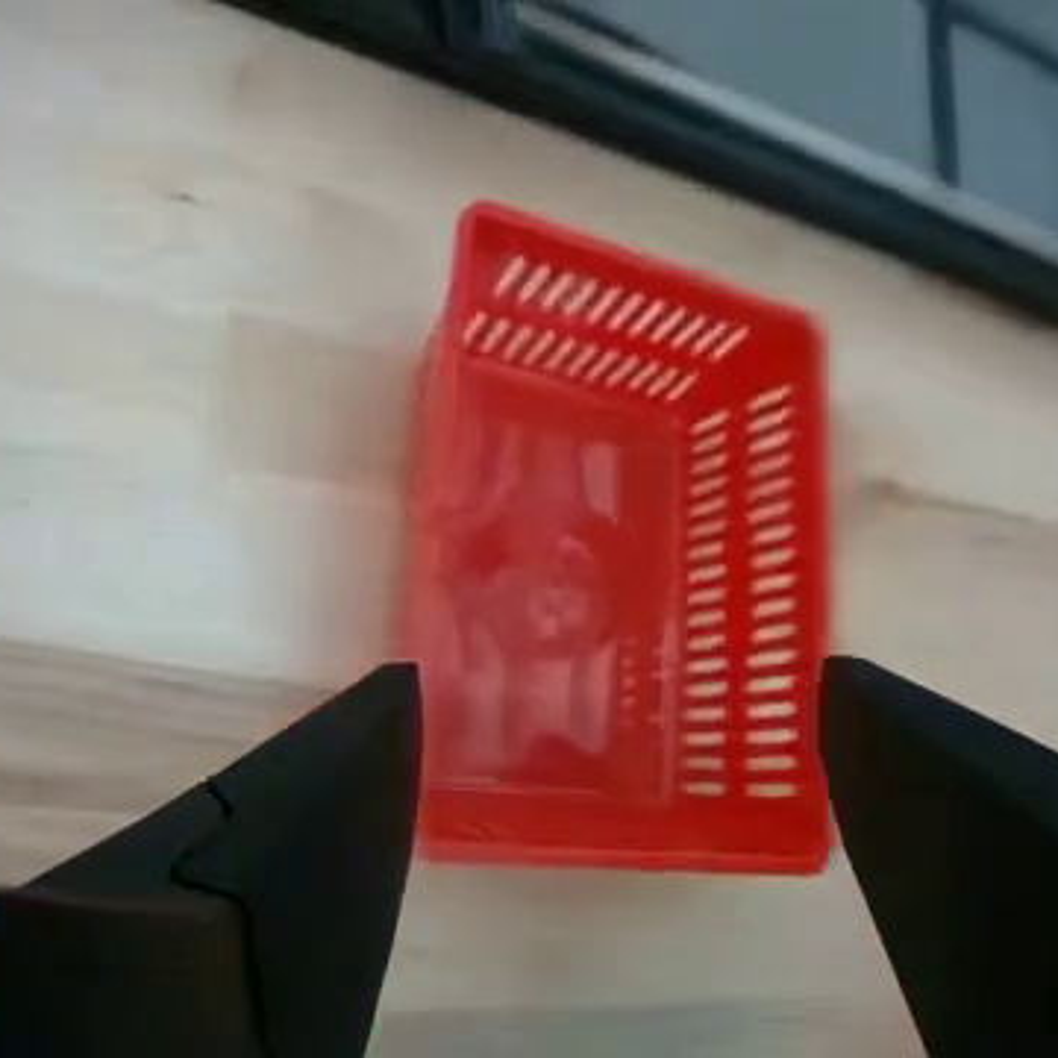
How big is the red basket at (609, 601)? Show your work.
True size: about 15.8 cm
Edges: (614, 245), (614, 868)
Apparent size = 868 - 245 = 623 px
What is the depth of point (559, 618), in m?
0.280
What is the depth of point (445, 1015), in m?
0.243
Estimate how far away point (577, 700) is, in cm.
27.7
